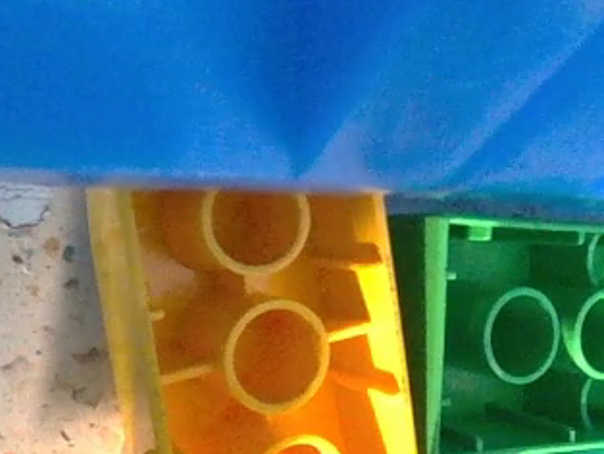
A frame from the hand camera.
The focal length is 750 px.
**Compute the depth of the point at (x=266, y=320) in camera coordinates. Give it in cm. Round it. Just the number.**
9

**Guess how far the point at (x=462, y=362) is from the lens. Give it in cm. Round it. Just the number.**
10

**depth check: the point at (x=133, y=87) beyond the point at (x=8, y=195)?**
No.

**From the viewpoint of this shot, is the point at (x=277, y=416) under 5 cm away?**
No.

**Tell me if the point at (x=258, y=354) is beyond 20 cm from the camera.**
No.

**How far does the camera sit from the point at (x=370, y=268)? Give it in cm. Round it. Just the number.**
9

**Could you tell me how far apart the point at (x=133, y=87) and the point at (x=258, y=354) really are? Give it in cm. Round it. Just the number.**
5

